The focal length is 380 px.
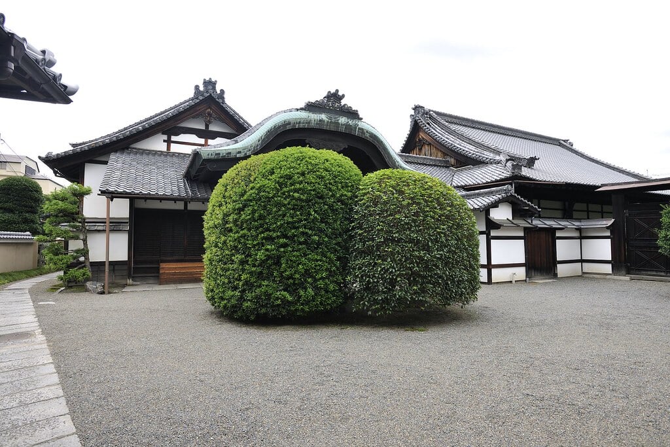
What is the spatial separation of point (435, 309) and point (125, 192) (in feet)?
26.2

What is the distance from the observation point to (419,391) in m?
3.38

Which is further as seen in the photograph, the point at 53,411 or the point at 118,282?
the point at 118,282

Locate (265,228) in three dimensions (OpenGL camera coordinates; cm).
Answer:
(-107, -8, -588)

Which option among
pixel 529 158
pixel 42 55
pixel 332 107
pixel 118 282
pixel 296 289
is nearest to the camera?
pixel 42 55

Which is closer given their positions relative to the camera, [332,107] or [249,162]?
[249,162]

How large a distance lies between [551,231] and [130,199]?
47.5 feet

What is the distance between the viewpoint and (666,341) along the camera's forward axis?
16.9 ft

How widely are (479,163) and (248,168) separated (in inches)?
495

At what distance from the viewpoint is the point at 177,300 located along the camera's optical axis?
8.62 meters

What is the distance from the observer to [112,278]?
1141cm

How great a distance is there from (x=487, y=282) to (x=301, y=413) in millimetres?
10374

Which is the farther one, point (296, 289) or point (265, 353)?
point (296, 289)

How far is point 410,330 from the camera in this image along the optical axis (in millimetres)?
5742

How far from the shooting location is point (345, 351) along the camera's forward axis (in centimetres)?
463

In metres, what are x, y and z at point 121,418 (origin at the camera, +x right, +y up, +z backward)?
(-1.59, -1.45, -2.83)

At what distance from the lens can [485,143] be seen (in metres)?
18.0

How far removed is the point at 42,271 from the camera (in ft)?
56.2

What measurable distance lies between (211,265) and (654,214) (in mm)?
14081

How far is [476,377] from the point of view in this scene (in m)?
3.71

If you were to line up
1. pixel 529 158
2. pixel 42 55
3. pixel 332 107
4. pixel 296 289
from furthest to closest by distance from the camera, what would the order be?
pixel 529 158 > pixel 332 107 > pixel 296 289 > pixel 42 55

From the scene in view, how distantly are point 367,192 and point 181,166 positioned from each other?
8.74m

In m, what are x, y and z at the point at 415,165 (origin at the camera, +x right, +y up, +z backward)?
(3.61, 2.57, -16.95)
